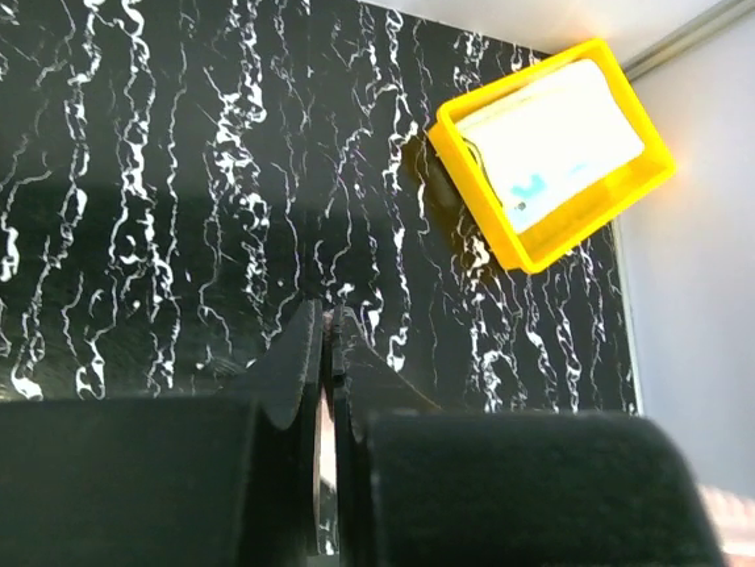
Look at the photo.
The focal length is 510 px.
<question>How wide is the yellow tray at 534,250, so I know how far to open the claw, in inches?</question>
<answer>9.7 inches</answer>
